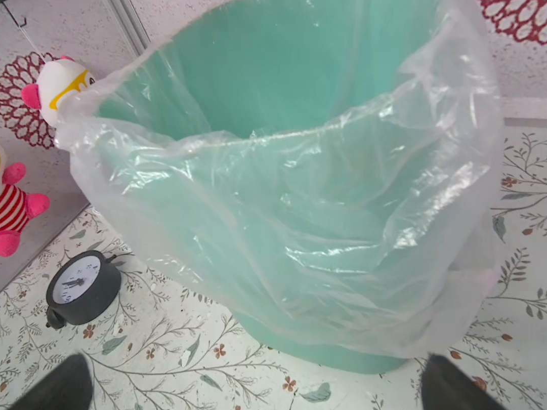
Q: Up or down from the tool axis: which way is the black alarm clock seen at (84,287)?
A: Move down.
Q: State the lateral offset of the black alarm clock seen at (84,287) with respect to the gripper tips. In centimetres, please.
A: From here, 23.7 centimetres left.
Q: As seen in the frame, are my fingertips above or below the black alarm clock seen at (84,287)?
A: In the frame, the fingertips are below the black alarm clock seen at (84,287).
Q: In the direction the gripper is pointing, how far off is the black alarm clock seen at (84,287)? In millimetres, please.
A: Around 286 millimetres to go.
